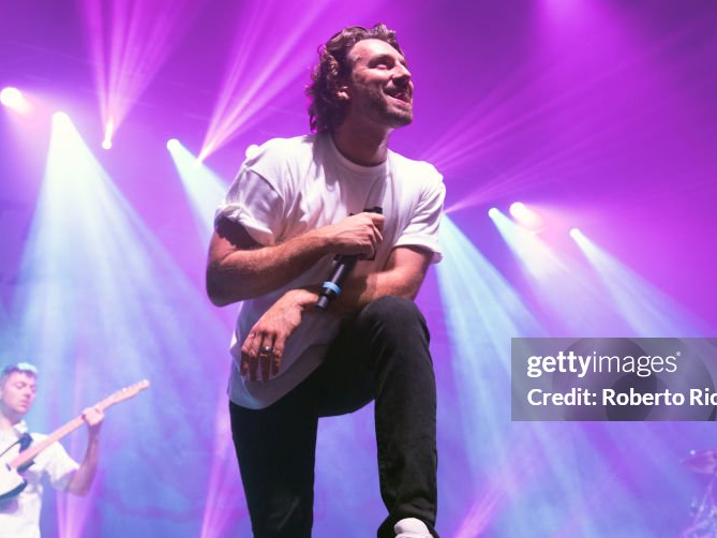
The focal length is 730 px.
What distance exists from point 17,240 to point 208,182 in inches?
61.7

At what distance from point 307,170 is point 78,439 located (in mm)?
4267

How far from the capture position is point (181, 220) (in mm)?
6364

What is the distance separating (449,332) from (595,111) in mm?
2448

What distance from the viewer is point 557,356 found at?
232 inches

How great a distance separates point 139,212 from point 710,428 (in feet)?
19.4

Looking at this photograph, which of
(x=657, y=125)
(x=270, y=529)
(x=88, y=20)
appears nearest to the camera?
(x=270, y=529)

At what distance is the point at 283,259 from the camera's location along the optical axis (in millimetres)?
1500

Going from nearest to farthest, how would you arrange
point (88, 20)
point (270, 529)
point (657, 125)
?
point (270, 529) < point (88, 20) < point (657, 125)

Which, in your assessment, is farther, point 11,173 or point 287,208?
point 11,173

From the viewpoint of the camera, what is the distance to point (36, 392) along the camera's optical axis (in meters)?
5.53

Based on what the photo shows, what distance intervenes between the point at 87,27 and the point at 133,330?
7.53 ft

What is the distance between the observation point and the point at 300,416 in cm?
161

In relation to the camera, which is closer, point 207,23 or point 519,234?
point 207,23

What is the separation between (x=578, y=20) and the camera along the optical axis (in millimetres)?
6158

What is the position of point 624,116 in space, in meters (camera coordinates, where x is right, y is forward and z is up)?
(2.40, 6.43, 1.38)

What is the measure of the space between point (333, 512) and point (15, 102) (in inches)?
166

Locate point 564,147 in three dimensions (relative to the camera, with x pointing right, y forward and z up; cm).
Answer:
(191, 666, 113)

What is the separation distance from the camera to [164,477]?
5.72 meters

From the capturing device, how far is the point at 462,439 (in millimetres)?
6802

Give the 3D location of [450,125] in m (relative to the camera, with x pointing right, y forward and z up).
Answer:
(0.85, 6.64, 1.31)

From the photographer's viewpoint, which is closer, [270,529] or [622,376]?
[270,529]

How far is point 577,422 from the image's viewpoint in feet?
23.2
